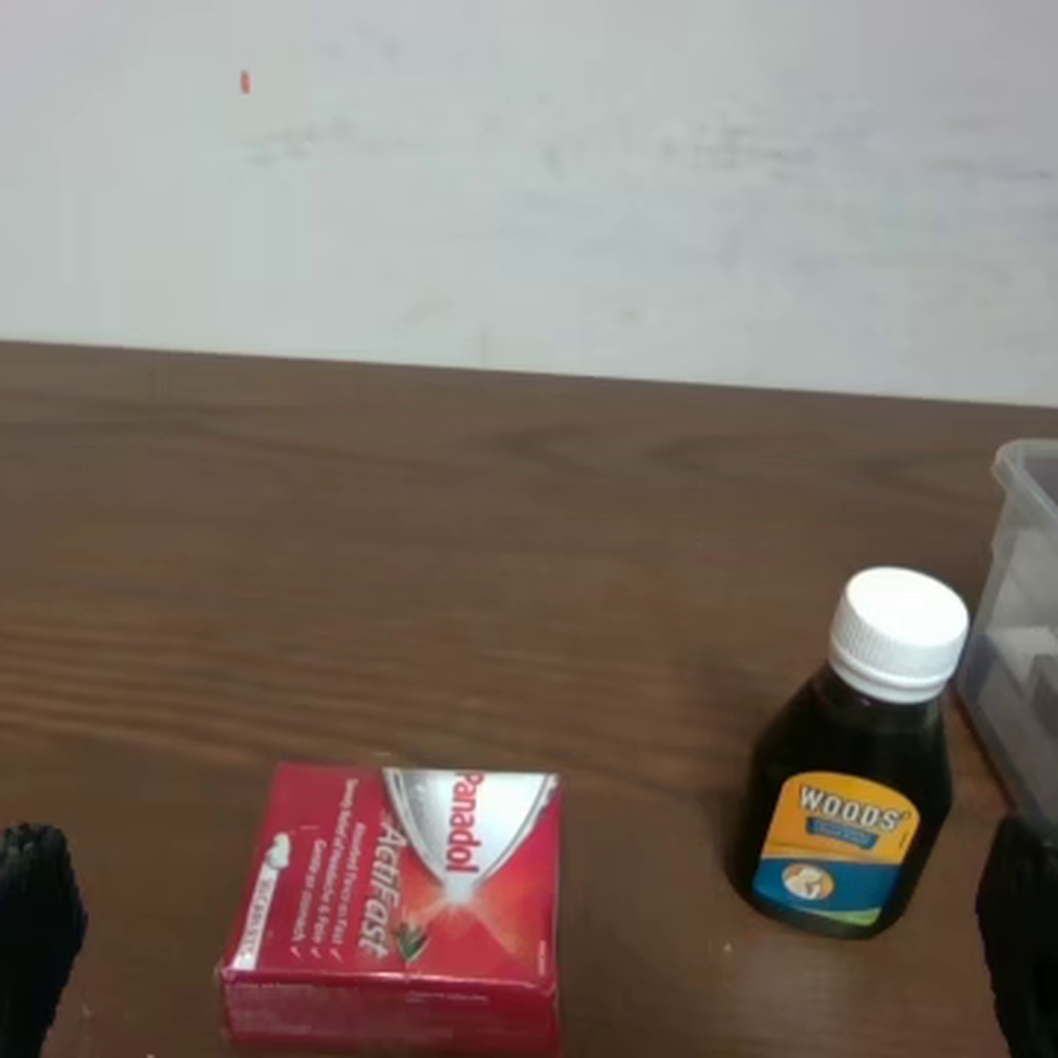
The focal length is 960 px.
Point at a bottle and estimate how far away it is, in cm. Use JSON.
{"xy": [847, 774], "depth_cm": 24.6}
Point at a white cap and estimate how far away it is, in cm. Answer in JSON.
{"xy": [900, 621], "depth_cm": 22.9}
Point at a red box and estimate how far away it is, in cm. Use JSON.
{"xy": [392, 953], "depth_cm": 23.8}
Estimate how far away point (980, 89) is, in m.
0.515
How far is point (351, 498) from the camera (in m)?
0.485
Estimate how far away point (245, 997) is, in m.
0.238
